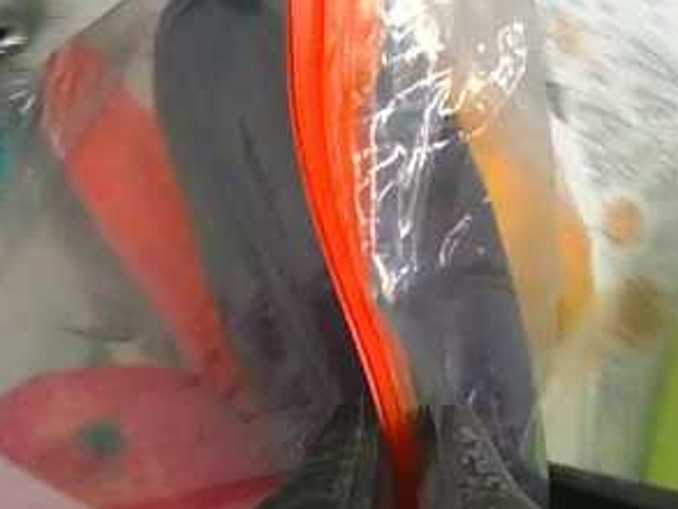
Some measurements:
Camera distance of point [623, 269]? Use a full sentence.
The depth of point [623, 269] is 0.413 metres.

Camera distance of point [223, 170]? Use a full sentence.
The depth of point [223, 170] is 0.159 metres.

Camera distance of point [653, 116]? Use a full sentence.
The depth of point [653, 116] is 0.432 metres.

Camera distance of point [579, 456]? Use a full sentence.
The depth of point [579, 456] is 0.391 metres.

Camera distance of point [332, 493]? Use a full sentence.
The depth of point [332, 493] is 0.104 metres.

